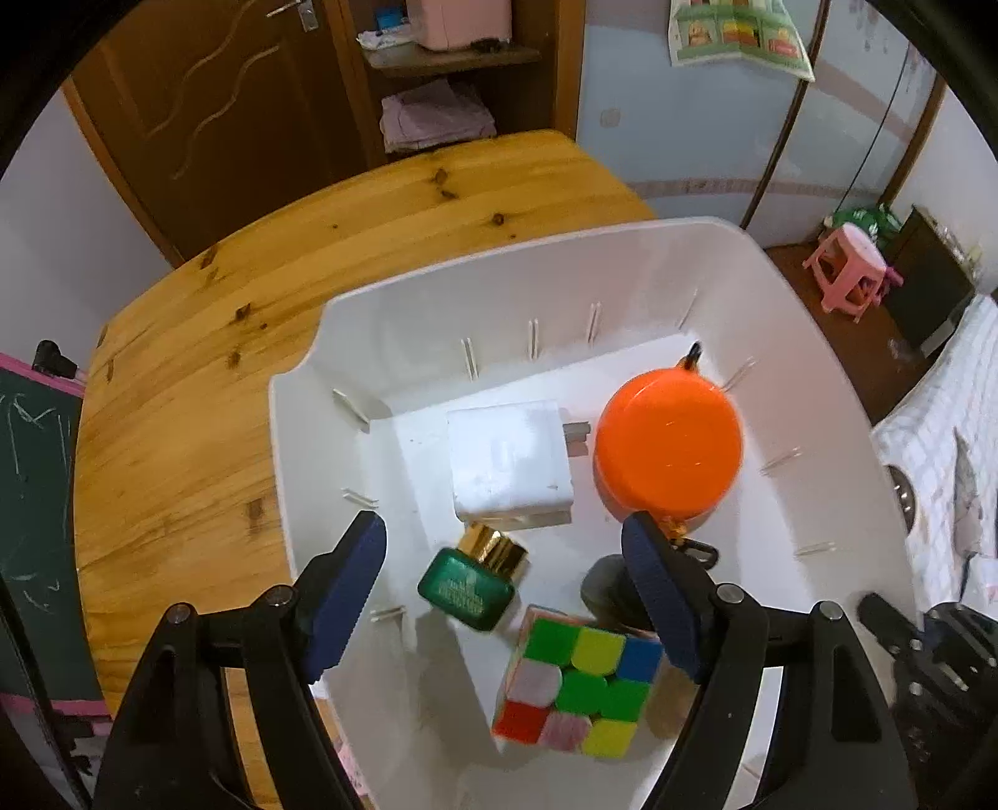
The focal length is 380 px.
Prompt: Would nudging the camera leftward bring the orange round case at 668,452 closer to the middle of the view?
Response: No

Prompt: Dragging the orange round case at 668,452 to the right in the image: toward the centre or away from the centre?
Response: Away from the centre

